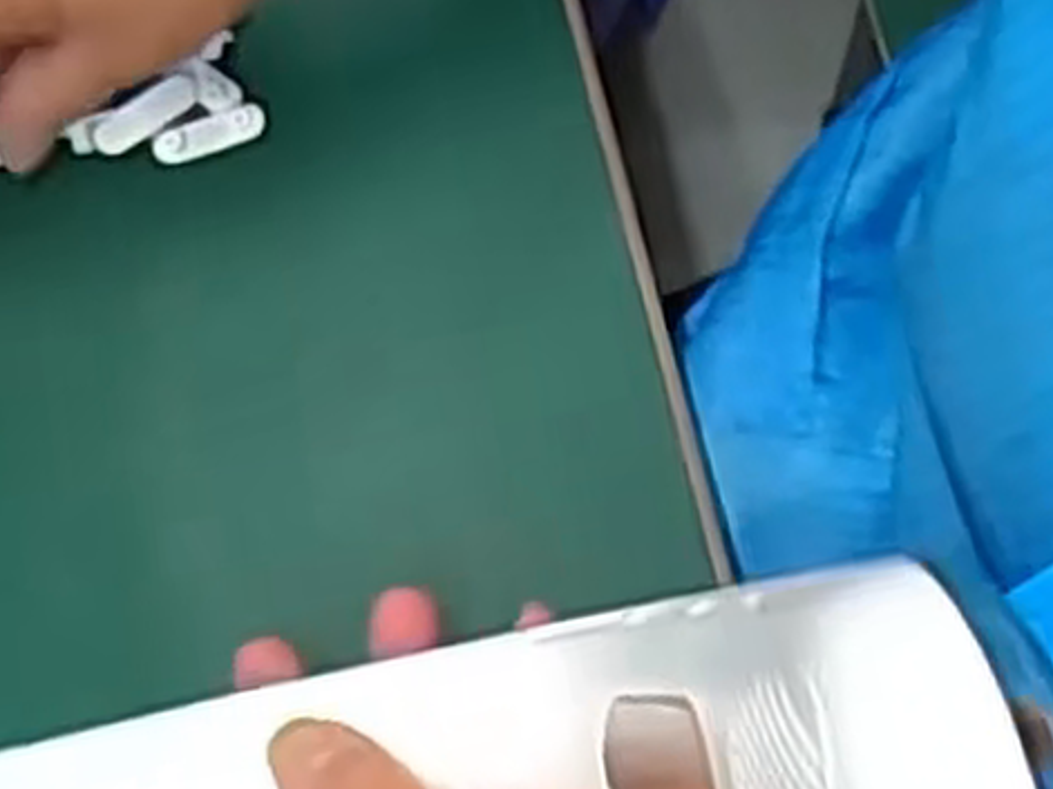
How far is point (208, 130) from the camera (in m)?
0.454
